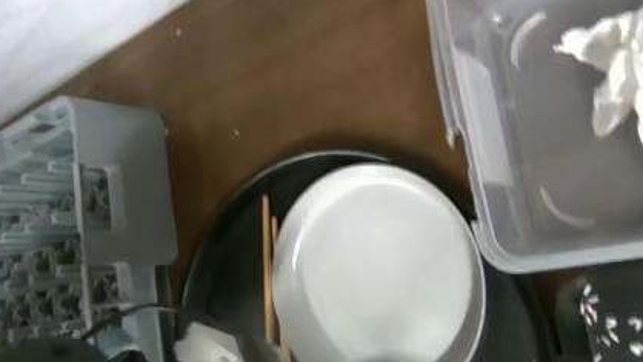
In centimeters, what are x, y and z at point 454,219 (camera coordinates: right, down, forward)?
(9.7, 2.8, 36.0)

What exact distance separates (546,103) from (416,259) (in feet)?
0.477

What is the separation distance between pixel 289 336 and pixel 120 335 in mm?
170

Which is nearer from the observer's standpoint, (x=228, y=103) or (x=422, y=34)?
(x=422, y=34)

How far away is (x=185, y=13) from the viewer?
0.555 m

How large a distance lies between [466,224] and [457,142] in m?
0.063

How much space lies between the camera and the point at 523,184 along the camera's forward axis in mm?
334

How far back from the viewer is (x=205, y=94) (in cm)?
52.9

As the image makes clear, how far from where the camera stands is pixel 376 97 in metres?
0.414

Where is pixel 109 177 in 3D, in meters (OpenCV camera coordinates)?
(-0.206, -0.003, 0.498)

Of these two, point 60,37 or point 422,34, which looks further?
point 60,37

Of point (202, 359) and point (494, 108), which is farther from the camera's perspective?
point (494, 108)

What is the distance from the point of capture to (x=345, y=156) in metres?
0.408

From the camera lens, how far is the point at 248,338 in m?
0.285

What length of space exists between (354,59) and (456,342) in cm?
24.3

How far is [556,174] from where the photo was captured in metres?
0.325

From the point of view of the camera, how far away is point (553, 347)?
31.9 centimetres
